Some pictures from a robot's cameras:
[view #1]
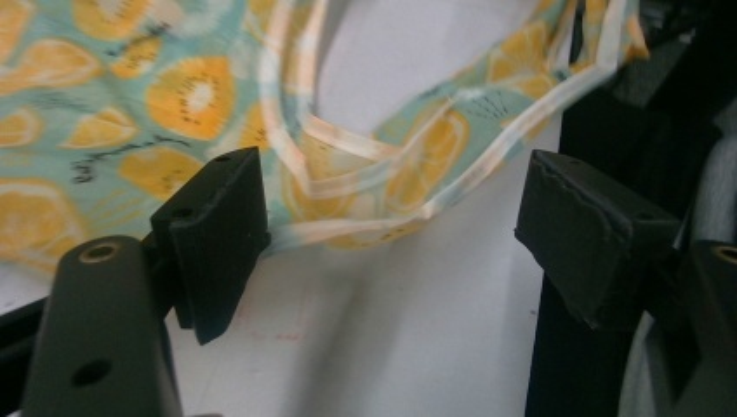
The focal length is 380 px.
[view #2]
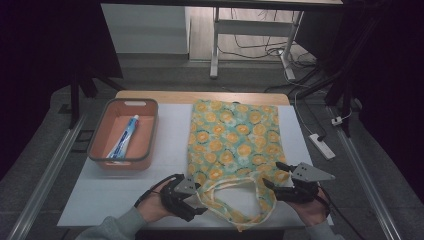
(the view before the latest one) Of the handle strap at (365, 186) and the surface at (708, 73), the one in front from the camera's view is the handle strap at (365, 186).
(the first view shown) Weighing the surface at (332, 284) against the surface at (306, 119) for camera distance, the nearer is the surface at (332, 284).
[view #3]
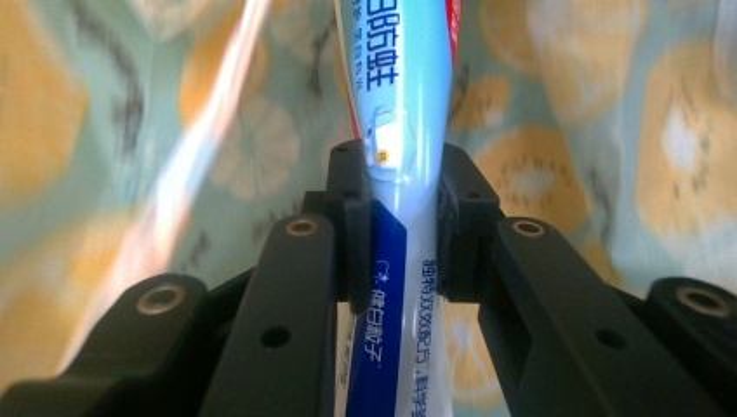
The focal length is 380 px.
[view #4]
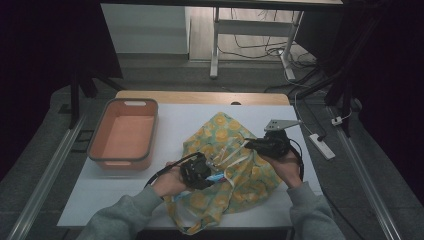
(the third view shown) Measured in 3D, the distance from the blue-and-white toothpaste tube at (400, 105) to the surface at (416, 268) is 4.0 centimetres.
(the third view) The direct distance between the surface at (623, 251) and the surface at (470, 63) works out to 9.6 centimetres.
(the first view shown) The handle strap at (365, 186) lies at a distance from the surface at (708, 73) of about 35.3 centimetres.
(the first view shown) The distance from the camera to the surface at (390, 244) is 15.5 centimetres.
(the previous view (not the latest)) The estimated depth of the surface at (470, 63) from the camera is 15.5 centimetres.
